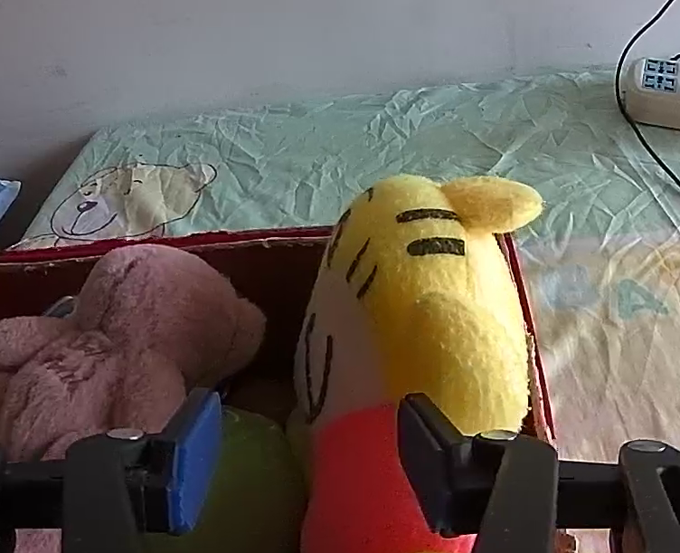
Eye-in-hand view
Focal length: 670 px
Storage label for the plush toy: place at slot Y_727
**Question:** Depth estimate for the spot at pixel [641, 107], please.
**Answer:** About 575 millimetres.

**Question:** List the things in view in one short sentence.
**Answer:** There is a pink plush toy, a yellow and red plush toy and a round green object in a dark red box, with a printed sheet, a power strip and a black cable around it.

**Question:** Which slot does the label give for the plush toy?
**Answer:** The label gives slot Y_727.

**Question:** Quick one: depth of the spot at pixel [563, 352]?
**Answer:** About 387 millimetres.

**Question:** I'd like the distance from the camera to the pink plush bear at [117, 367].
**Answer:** About 220 millimetres.

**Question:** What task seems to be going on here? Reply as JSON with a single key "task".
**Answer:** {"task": "picking up or placing plush toys in a box"}

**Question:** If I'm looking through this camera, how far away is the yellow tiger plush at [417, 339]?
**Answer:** About 178 millimetres.

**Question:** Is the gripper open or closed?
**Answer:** It is open.

